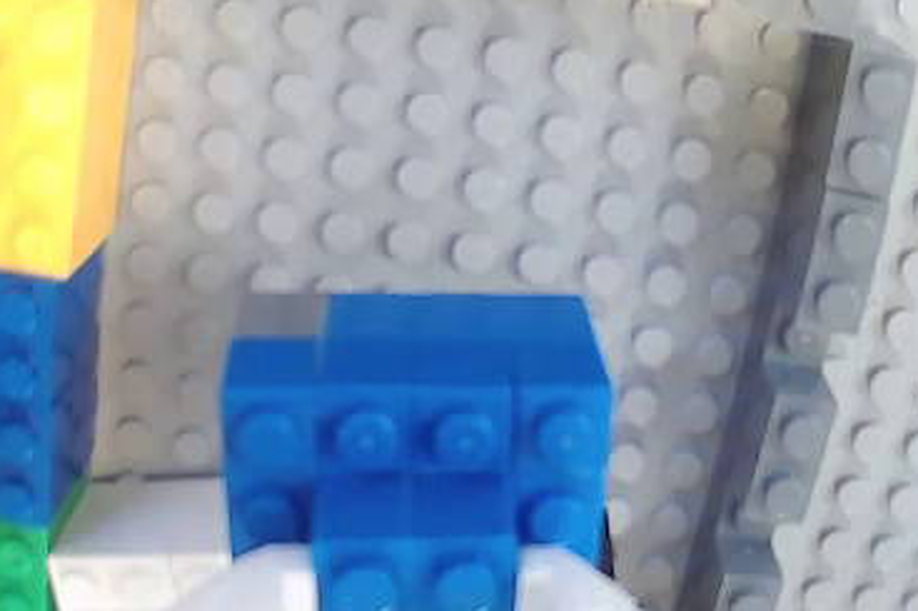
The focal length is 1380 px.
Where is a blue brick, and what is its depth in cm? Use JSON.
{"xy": [412, 412], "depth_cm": 11.4}
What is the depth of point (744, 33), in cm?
15.6
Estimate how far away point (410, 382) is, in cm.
11.3
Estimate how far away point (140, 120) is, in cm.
16.9
